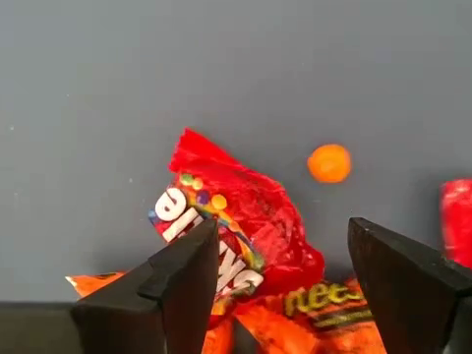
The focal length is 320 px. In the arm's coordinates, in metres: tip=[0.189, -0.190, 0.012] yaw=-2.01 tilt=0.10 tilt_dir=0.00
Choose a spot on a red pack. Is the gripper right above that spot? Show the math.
Red pack: at (270, 265)
Spot straight below the gripper: (281, 232)
Gap right in the image ≈ -0.003 m
Gap up in the image ≈ -0.012 m
Image right, in the arm's axes = (cos(yaw), sin(yaw)) = (cos(-2.01), sin(-2.01)) = (-0.425, -0.905)
Image up, in the arm's axes = (-sin(yaw), cos(yaw)) = (0.905, -0.425)
Move = gap right × image right + gap up × image up = -0.003 × (-0.425, -0.905) + (-0.012) × (0.905, -0.425) = (-0.010, 0.008) m
New position = tip + move = (0.189, -0.190) + (-0.010, 0.008) = (0.179, -0.182) m
Length of the move = √((-0.010)² + 0.008²) = 0.013 m
Lined up (within 0.02 m)? 0.013 < 0.02, so yes
